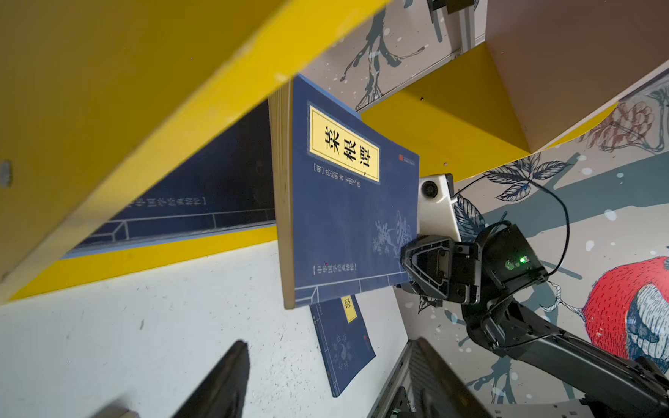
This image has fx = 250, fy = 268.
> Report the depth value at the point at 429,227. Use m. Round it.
0.32m from the camera.
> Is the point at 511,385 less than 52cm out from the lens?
no
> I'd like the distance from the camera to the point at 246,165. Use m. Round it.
It's 0.20m away.
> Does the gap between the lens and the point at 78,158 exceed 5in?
no
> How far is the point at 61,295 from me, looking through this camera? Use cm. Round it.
It's about 20cm away.
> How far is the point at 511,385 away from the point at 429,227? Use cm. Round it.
Best guess: 69cm.
